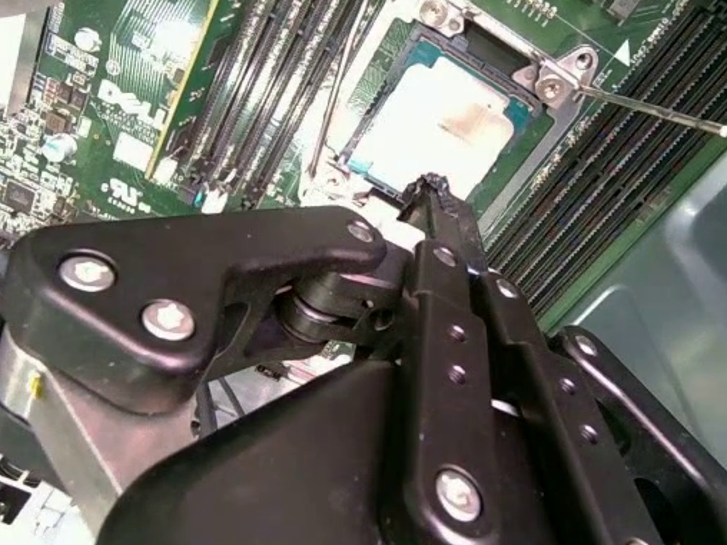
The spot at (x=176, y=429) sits 0.074m from the camera.
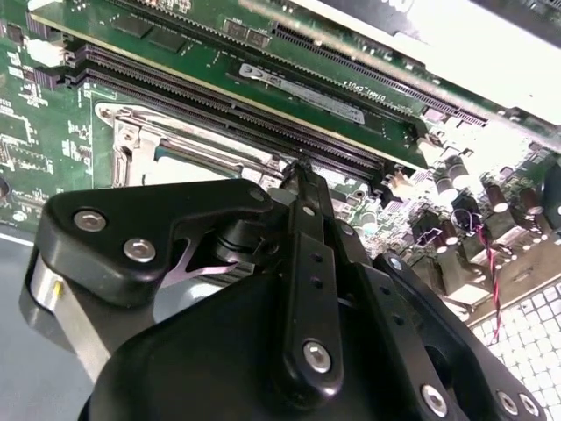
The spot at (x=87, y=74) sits 0.141m from the camera.
